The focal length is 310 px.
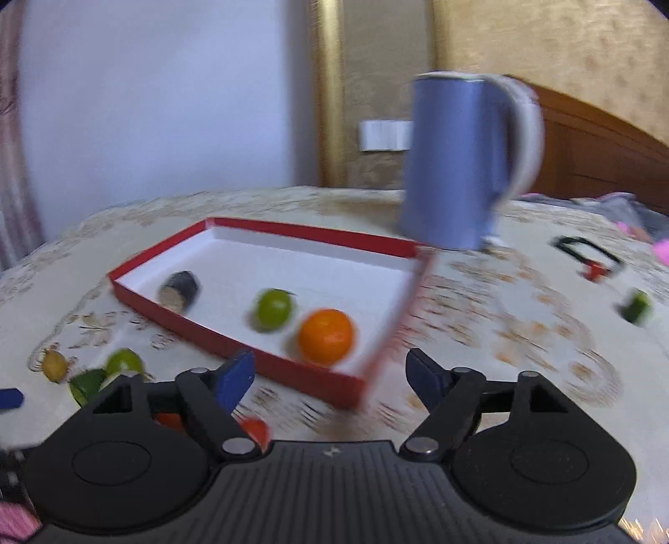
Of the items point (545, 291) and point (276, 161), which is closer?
point (545, 291)

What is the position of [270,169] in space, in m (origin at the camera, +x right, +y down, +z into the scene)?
(-0.192, -0.347, 0.946)

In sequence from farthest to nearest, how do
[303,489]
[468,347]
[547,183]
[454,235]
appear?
[547,183] > [454,235] > [468,347] > [303,489]

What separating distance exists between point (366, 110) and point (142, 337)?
81.3cm

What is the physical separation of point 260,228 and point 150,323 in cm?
18.9

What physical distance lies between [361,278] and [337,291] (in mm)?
33

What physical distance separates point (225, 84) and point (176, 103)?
177mm

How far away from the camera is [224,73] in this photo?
0.78 m

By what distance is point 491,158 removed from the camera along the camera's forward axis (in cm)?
32.8

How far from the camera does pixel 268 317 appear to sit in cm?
25.0

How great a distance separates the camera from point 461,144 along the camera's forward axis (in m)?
0.33

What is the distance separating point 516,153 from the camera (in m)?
0.29

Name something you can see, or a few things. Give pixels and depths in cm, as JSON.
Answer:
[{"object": "green fruit", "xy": [274, 310], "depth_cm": 24.9}]

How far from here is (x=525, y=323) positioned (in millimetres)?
250

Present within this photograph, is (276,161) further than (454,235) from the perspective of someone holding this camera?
Yes

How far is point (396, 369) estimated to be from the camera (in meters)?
0.22

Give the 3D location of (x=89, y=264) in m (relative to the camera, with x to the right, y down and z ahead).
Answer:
(-0.398, -0.023, 0.405)

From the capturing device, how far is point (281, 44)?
2.471 ft
